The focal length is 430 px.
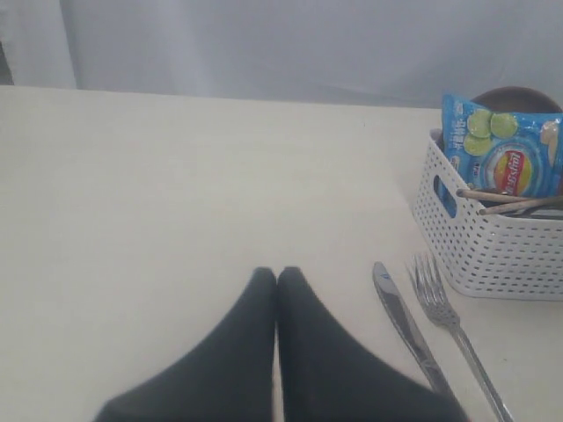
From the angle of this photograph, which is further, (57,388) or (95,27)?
(95,27)

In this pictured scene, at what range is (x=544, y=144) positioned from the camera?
0.355 metres

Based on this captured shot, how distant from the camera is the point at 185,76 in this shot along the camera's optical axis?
2.392 feet

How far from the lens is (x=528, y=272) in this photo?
35.1 centimetres

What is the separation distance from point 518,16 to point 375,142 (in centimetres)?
34.9

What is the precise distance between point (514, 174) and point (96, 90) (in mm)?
640

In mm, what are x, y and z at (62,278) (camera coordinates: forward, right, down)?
(354, -176, 70)

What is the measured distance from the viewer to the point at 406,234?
17.21 inches

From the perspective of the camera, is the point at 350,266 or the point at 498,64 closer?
the point at 350,266

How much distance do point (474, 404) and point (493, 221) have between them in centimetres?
12.7

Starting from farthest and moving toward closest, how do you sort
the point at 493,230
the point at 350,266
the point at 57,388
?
the point at 350,266, the point at 493,230, the point at 57,388

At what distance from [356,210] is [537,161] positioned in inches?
6.75

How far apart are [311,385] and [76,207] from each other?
0.416 meters

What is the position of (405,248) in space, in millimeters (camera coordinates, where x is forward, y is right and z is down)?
(418, 121, 55)

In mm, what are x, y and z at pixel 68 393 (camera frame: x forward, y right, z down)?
(279, -135, 129)

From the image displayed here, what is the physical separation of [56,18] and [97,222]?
0.412 metres

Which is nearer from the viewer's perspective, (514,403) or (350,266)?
(514,403)

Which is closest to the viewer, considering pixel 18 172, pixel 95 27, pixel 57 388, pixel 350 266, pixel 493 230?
pixel 57 388

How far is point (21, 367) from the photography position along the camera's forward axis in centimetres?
29.0

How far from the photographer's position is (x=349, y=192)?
0.488m

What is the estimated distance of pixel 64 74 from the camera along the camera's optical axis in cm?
70.2

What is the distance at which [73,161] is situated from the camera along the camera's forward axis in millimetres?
491

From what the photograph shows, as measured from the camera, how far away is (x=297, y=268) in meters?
0.378
